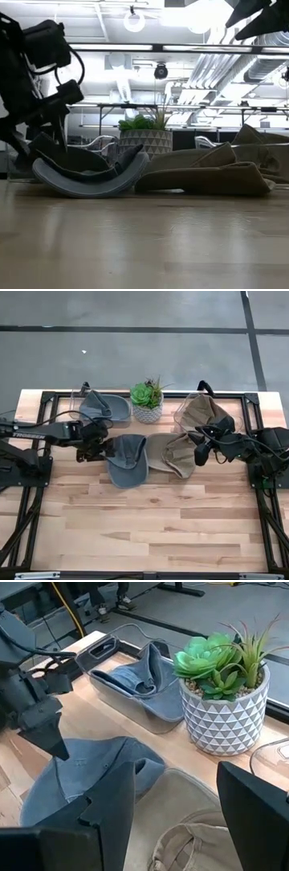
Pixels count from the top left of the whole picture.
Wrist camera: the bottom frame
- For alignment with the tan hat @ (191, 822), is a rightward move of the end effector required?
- yes
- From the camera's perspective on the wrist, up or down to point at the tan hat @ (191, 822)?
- down
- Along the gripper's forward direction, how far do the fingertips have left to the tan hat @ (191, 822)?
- about 17.2 cm
